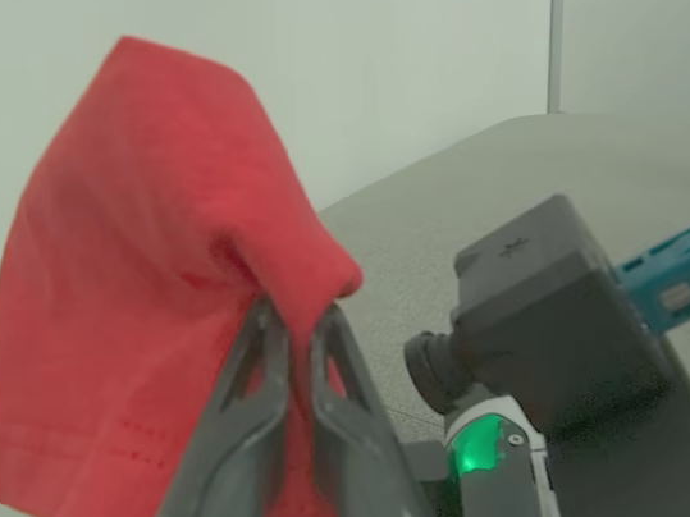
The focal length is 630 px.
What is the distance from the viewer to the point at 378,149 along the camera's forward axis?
3.693 ft

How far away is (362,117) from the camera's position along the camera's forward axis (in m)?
1.066

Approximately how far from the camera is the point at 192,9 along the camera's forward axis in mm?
734

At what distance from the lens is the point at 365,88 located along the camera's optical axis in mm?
1059

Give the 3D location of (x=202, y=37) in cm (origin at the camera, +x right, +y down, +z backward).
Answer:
(-17.0, -26.5, -75.4)

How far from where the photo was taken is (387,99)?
3.673 feet

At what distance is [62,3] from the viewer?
1.969 feet

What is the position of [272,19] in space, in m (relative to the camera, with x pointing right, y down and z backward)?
(-0.096, -0.318, -0.846)

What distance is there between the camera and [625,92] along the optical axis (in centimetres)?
133.0

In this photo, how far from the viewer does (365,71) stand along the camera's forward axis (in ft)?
3.443

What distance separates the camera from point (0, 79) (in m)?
0.562

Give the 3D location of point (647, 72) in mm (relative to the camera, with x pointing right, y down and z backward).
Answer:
(593, -365, -1294)
